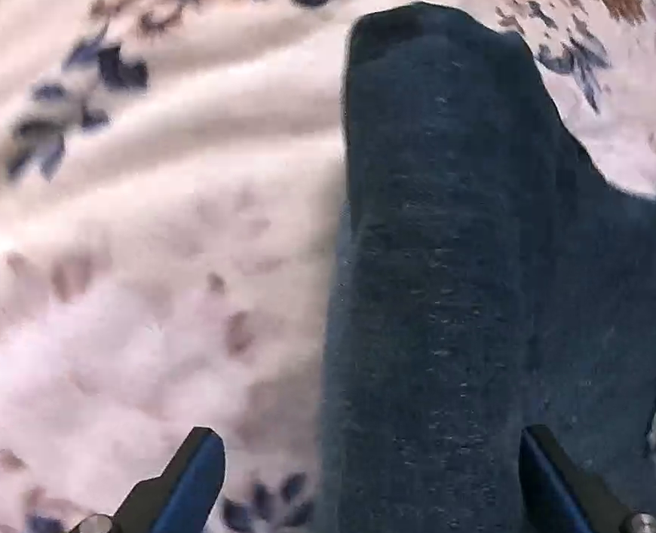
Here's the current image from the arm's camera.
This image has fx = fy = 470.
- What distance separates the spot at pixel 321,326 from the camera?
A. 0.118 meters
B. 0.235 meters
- B.
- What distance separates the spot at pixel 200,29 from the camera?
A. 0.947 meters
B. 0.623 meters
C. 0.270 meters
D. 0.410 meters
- C.
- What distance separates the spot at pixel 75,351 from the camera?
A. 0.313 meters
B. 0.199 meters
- B.
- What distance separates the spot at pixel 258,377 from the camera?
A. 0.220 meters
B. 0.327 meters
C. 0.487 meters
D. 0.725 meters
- A.
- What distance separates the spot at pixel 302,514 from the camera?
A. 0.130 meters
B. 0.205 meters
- B.
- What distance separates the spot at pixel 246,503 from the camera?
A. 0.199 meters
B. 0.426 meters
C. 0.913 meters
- A.
